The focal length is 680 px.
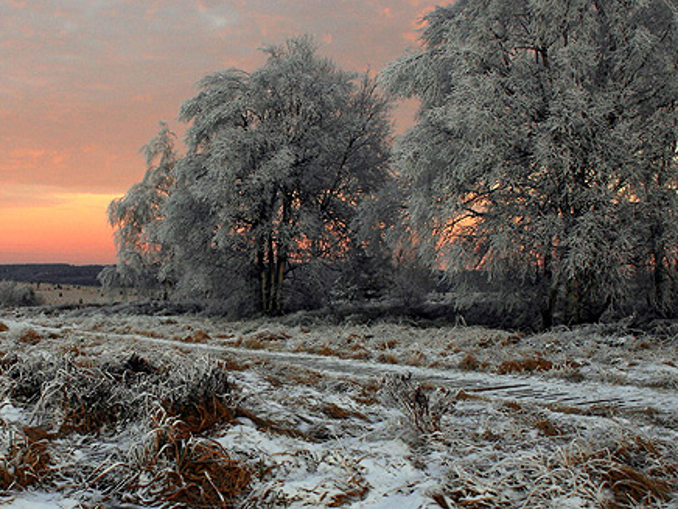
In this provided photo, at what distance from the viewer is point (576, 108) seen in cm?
1817

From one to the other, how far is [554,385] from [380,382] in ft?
8.67

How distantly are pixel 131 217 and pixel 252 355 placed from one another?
23.3 metres

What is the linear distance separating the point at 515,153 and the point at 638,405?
10791mm

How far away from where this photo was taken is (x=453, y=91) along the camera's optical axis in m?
21.4

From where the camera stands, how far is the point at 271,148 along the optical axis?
87.0ft

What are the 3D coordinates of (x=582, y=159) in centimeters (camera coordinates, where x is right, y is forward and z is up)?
(562, 1866, 218)

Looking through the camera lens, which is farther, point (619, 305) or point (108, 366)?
point (619, 305)

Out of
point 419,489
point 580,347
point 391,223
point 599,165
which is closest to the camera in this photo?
point 419,489

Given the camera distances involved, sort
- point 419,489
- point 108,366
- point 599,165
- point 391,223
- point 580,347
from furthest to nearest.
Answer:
1. point 391,223
2. point 599,165
3. point 580,347
4. point 108,366
5. point 419,489

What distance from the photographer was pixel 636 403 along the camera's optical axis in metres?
9.59

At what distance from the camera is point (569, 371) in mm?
12001

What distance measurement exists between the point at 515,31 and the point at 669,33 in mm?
3525

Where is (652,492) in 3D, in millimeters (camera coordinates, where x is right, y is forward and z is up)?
(2341, 5813, -1875)

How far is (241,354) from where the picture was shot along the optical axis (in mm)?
14817

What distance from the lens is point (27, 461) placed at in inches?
215

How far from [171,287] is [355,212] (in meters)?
14.3

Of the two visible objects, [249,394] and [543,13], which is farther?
[543,13]

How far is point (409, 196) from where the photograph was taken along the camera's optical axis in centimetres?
2149

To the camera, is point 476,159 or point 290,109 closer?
point 476,159

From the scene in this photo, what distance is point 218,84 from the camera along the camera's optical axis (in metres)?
26.8

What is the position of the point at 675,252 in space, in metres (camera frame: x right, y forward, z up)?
(8.24, 19.93, -0.11)

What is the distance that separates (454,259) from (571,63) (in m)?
5.48
